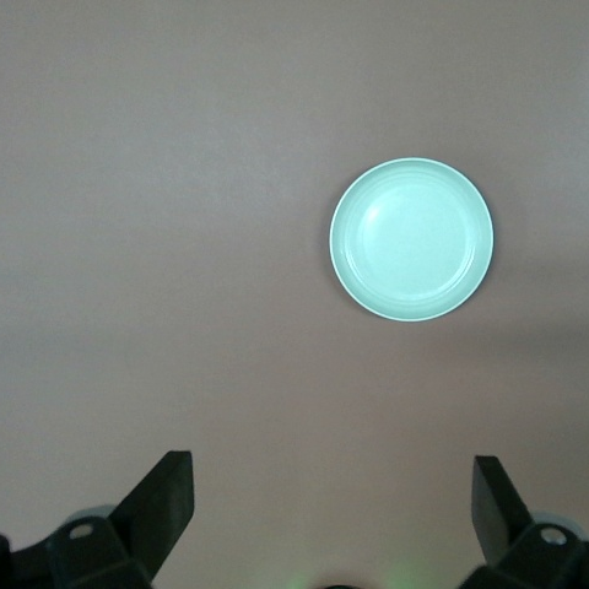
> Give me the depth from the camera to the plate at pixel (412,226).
59.9 centimeters
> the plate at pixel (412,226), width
19.9 centimeters
